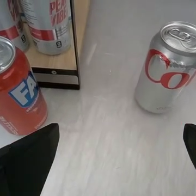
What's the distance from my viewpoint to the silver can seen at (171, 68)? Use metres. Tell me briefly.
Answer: Along the camera's viewing axis, the silver can seen at (171, 68) is 0.193 metres out.
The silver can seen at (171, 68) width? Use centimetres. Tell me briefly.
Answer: The silver can seen at (171, 68) measures 6.0 centimetres across.
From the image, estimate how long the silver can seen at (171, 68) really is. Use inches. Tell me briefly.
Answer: The longest visible dimension of the silver can seen at (171, 68) is 5.1 inches.
